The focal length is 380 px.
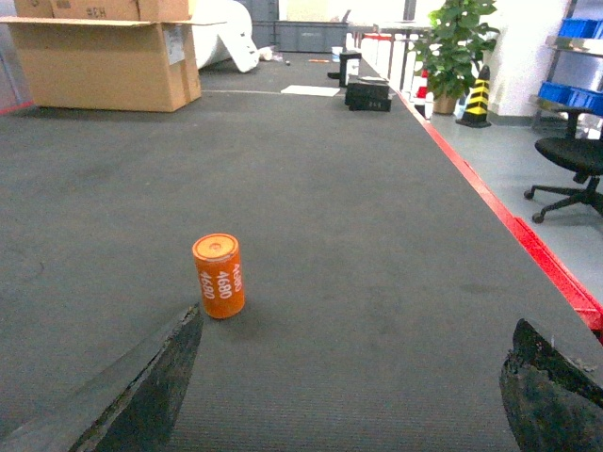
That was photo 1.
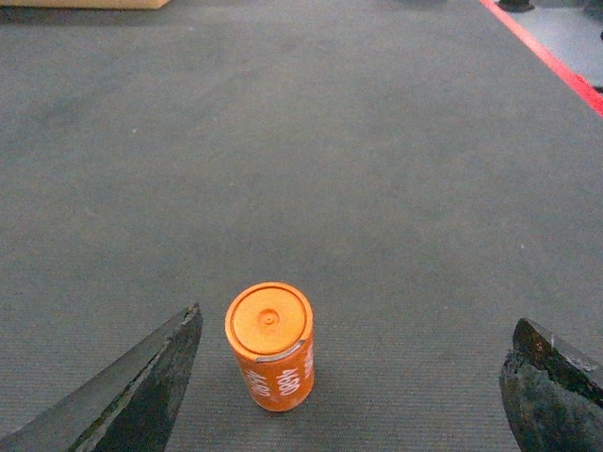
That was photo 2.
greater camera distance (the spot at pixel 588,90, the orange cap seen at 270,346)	The spot at pixel 588,90
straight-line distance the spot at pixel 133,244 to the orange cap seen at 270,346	22.0 centimetres
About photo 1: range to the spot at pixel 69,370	34.8 centimetres
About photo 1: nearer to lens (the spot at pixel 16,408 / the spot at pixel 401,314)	The spot at pixel 16,408
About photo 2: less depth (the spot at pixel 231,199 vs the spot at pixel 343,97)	The spot at pixel 231,199
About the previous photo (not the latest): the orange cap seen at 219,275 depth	37.2 centimetres
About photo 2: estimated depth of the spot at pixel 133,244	34.8 centimetres
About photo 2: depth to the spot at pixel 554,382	8.1 centimetres
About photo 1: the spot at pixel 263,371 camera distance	35.3 centimetres
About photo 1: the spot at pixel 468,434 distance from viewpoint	31.1 centimetres
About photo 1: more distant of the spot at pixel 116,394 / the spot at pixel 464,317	The spot at pixel 464,317
